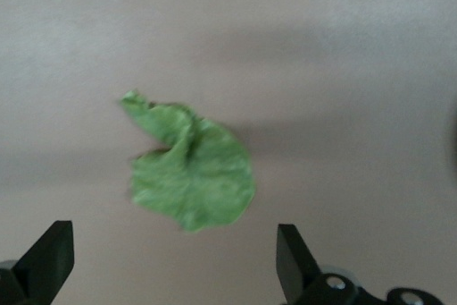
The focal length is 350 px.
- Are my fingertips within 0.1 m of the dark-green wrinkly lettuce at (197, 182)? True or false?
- false
